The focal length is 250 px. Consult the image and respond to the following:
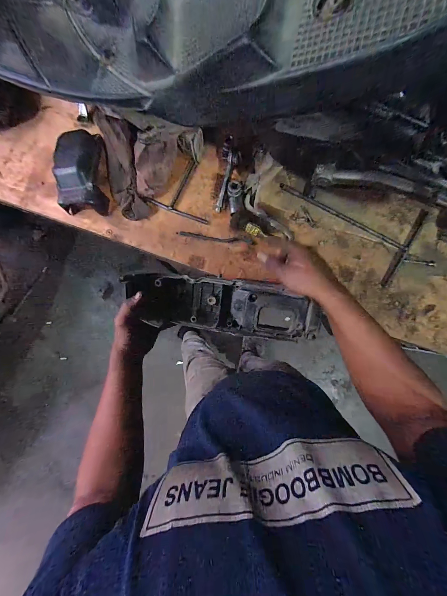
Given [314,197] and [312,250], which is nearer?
[312,250]

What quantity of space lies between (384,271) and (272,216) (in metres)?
0.274

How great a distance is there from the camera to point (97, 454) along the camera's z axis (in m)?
0.368

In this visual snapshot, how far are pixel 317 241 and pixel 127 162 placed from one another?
454 millimetres

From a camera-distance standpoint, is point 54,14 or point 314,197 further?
point 314,197

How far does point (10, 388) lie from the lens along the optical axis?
149.5 cm

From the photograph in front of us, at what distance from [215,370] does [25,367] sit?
1.494 m

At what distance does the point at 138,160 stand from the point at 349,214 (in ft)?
1.551

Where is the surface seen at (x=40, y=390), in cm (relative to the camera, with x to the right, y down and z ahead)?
(-122.0, 62.0, 167.1)

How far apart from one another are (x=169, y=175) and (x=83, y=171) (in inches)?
7.03

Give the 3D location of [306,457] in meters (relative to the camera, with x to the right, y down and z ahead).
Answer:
(0.072, 0.137, 0.215)

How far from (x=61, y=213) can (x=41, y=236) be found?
96.5 cm

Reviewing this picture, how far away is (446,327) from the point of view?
528 mm

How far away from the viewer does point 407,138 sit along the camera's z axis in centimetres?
23.5

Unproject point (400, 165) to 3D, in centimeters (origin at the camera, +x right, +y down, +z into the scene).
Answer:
(17.5, -13.1, 24.8)

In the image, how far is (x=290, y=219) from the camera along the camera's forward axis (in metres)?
0.573

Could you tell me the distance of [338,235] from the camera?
0.562 m

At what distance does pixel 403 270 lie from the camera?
0.545m

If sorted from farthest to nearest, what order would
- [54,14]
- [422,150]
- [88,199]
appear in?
[88,199]
[54,14]
[422,150]

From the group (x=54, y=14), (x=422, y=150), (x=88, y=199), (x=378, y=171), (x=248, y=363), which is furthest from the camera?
(x=248, y=363)

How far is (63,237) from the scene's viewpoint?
1376 mm

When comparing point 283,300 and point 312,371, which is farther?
point 312,371

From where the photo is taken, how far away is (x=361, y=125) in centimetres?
24.5
